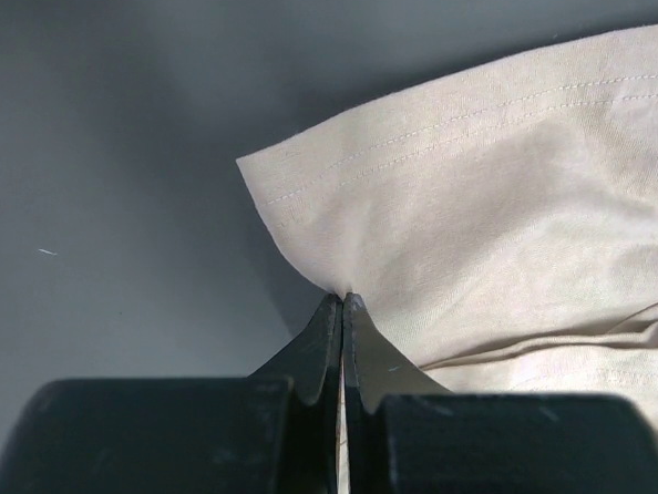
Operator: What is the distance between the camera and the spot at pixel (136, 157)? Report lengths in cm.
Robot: 16.9
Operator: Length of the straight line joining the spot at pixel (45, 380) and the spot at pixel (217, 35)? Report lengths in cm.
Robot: 18.7
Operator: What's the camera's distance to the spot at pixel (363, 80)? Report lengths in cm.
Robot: 15.4
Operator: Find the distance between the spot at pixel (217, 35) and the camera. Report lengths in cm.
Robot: 15.0
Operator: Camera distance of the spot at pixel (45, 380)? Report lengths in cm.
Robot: 21.8
